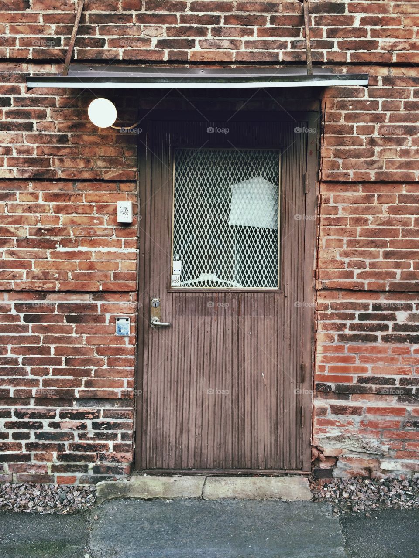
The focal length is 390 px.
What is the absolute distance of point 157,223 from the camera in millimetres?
3002

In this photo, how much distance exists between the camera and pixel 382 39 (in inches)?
112

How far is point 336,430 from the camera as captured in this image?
2.97 metres

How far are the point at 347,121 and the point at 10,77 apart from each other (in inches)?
97.2

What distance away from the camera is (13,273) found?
2.90 metres

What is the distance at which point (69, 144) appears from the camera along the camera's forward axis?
288 cm

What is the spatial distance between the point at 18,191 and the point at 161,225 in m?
1.07

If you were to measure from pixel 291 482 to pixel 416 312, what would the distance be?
157 centimetres

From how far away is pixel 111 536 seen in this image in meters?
2.45

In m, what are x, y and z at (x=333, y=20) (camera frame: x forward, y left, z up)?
(2.82, -0.89, 1.85)

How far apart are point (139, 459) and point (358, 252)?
7.51ft

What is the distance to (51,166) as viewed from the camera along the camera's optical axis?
288 centimetres

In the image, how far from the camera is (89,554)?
2.33m

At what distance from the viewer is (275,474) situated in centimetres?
302

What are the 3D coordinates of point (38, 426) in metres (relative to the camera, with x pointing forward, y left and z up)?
(2.95, 1.28, -1.10)

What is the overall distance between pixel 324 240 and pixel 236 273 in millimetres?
697

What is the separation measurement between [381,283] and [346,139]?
3.56ft

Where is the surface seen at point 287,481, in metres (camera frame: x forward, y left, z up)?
(2.94, -0.58, -1.51)
